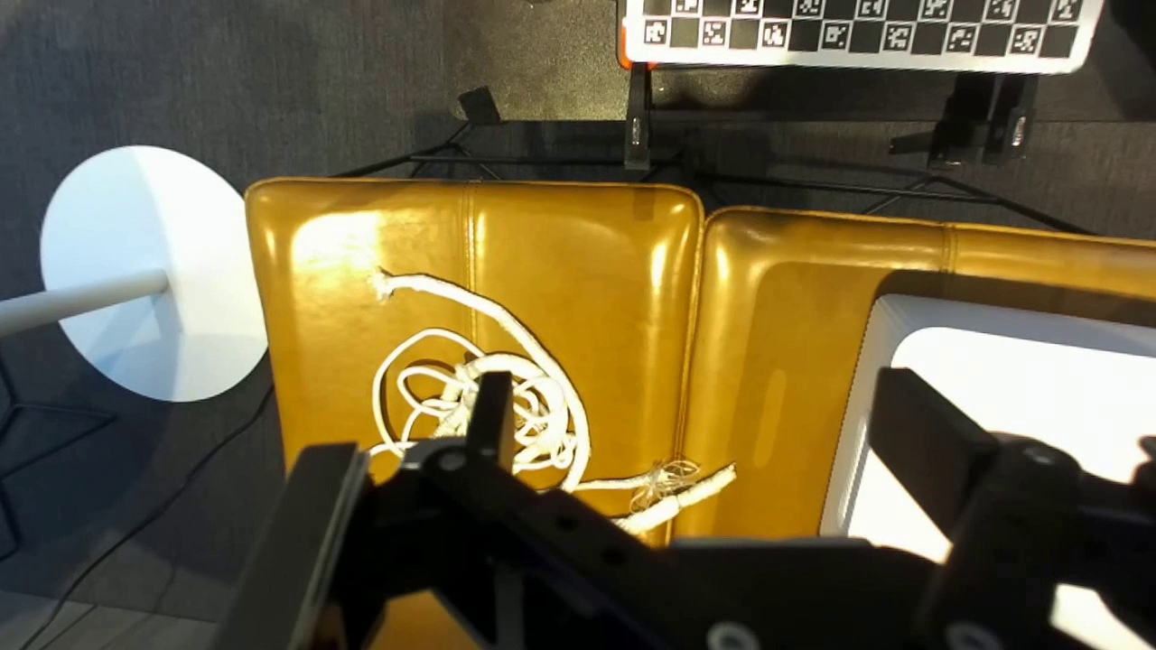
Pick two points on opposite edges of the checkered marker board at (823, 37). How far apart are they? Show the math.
Real span ≈ 30.6 cm
Edges: (626, 37), (1092, 37)
Apparent span = 1092 - 626 = 466 px
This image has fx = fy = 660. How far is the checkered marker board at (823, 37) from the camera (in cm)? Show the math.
Depth = focal length × real span / apparent span = 660 × 30.6 / 466 = 43.3 cm
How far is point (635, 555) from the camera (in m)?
0.086
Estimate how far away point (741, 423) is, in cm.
64.4
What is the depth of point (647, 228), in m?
0.607
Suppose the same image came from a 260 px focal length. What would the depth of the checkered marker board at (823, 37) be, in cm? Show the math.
Depth = focal length × real span / apparent span = 260 × 30.6 / 466 = 17.1 cm
